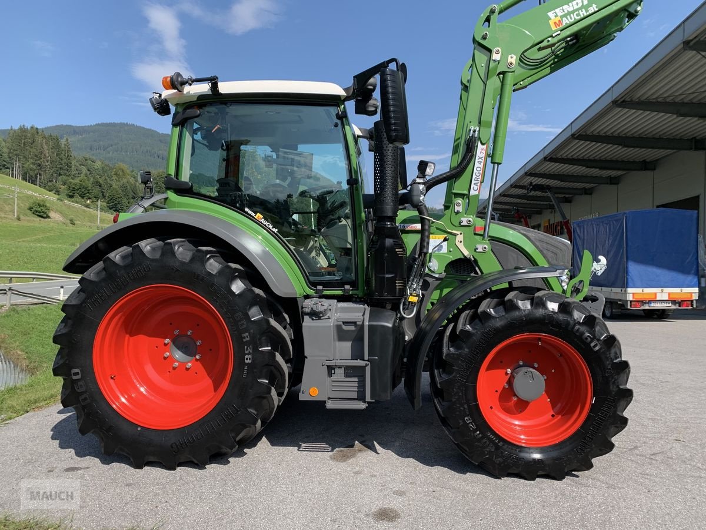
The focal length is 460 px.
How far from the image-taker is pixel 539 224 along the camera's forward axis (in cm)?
3275

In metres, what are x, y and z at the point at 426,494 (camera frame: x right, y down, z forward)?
(0.41, 1.30, 2.59)

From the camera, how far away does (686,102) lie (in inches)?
461

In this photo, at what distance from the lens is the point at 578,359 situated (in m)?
2.86

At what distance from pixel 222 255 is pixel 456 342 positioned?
168 centimetres

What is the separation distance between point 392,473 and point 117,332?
2055 mm

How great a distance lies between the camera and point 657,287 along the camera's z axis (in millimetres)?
11039

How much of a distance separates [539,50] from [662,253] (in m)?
9.64

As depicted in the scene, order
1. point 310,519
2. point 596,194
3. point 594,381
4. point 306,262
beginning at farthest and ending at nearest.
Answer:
point 596,194 > point 306,262 > point 594,381 > point 310,519

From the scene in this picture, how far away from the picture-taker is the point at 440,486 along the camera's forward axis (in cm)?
268

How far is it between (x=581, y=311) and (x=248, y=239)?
218cm

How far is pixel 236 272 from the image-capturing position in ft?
9.68

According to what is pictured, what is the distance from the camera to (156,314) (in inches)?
128

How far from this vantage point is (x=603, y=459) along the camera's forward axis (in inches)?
119

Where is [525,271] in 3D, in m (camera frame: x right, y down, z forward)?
(1.14, 0.04, 3.03)

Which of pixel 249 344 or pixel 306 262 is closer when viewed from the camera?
pixel 249 344

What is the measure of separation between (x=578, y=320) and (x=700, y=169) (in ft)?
52.9

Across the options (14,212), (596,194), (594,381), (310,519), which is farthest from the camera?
(14,212)

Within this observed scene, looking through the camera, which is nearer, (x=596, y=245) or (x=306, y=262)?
(x=306, y=262)

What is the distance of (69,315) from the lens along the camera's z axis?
9.84ft

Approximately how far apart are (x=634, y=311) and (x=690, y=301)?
2899 mm

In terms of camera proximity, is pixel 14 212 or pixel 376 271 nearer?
pixel 376 271

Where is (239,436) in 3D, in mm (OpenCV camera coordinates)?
(-713, 1079, 2885)
